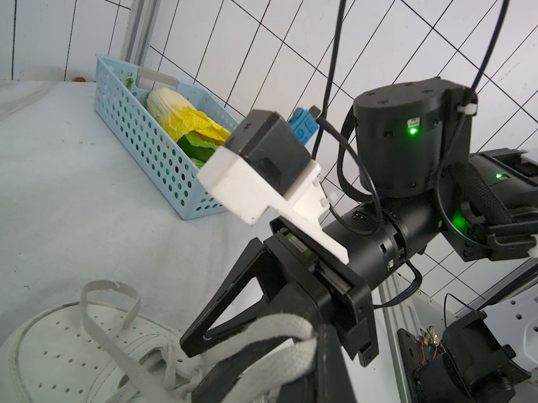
Which direction, right or left, takes the gripper closer to the pale blue perforated plastic basket seen at (150, 145)?
Answer: left
Tell me whether the pale blue perforated plastic basket seen at (150, 145) has to head closer to the camera or farther from the camera to reach the shoe seen at (90, 362).
Answer: closer
Which way in the image should the gripper move, vertically, to close in on the shoe seen at (90, 362)? Reply with up or down.
Answer: down
